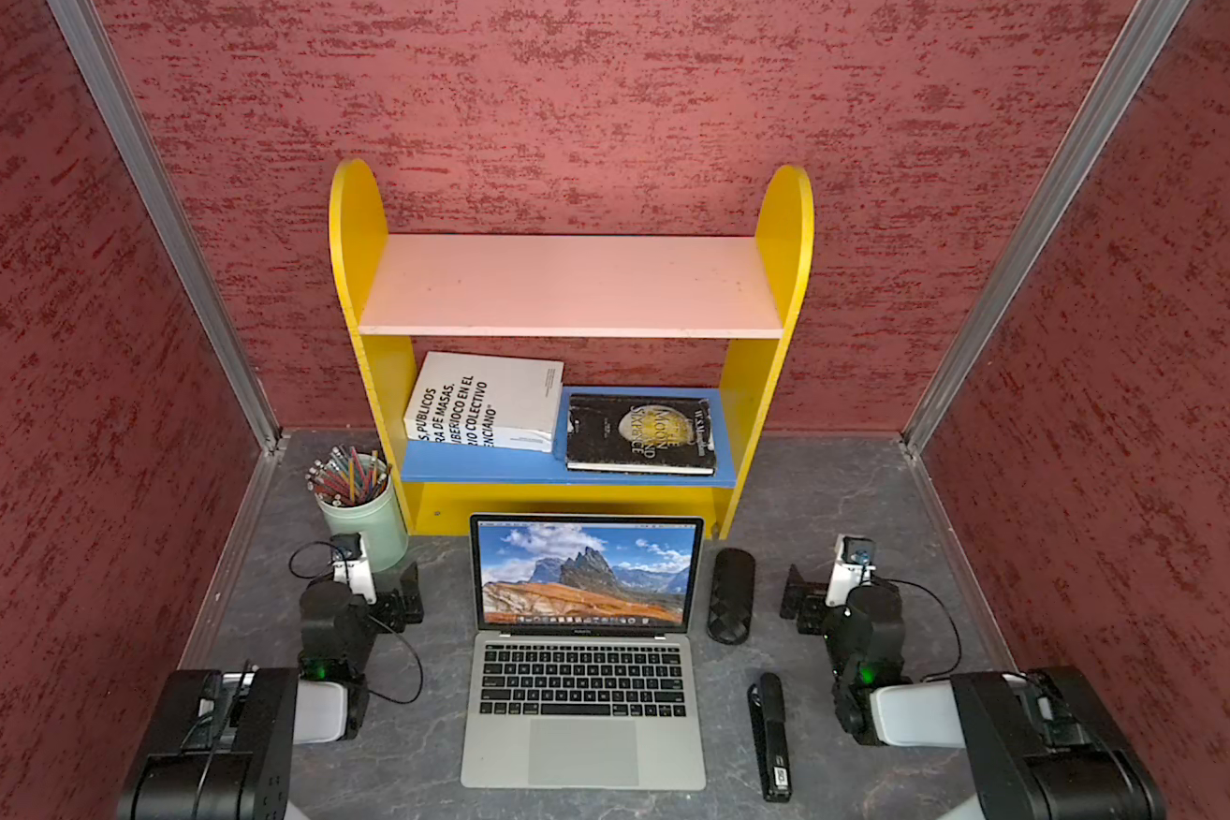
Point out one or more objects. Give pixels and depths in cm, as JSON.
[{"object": "black stapler", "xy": [776, 778], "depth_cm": 82.1}, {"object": "coloured pencils bundle", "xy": [348, 476], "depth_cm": 96.7}, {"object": "black book with gold emblem", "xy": [639, 435], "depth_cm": 100.9}]
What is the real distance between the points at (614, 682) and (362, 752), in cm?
34.0
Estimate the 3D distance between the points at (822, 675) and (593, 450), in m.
0.453
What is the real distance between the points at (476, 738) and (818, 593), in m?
0.475
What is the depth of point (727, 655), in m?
0.961
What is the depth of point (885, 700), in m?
0.680
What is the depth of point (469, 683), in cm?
92.1
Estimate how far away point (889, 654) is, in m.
0.729
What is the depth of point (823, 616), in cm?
85.3
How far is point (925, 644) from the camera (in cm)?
97.7
